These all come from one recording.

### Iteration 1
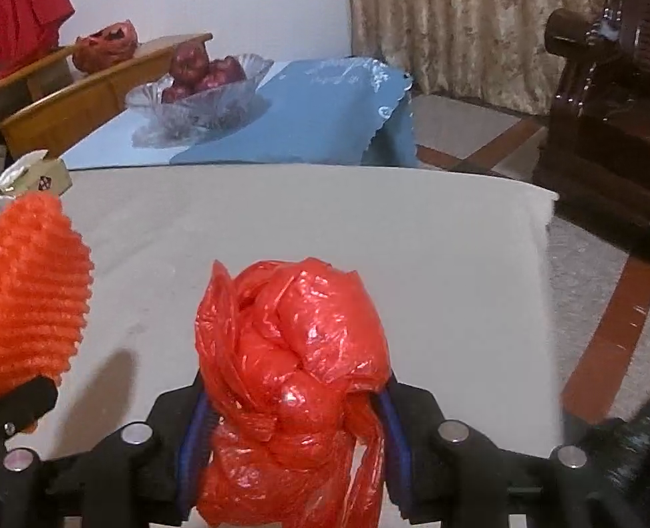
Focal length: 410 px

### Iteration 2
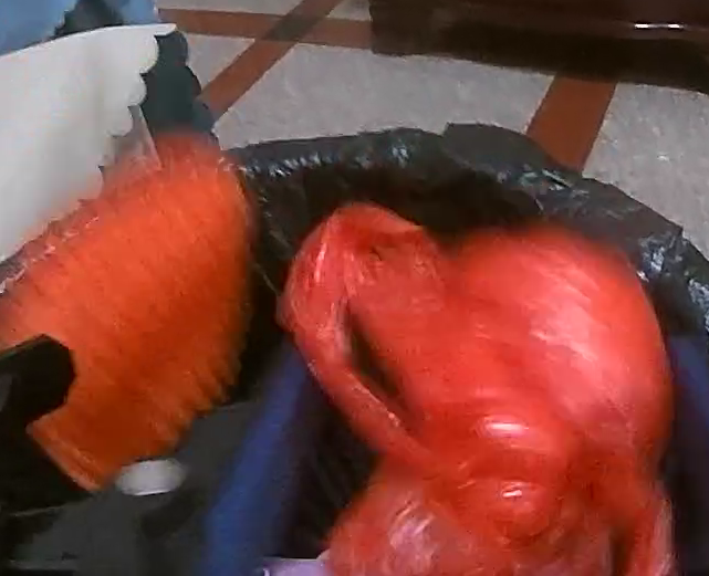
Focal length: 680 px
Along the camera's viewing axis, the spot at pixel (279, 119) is 127.8 cm out.
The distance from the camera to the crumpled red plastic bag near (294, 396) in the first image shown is 9.2 cm.
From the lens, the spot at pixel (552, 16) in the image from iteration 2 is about 108.6 cm away.
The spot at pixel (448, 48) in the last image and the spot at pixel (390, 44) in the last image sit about 12.3 cm from each other.
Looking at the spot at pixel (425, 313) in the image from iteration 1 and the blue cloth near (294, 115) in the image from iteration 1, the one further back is the blue cloth near (294, 115) in the image from iteration 1.
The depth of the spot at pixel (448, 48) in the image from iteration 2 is 132.6 cm.
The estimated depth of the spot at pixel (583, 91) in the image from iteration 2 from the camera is 113.3 cm.
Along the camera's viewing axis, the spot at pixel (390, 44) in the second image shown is 133.9 cm out.
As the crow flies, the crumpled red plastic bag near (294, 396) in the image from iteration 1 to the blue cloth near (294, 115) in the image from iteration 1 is 62.8 cm.
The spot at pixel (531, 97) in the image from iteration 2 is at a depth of 114.9 cm.
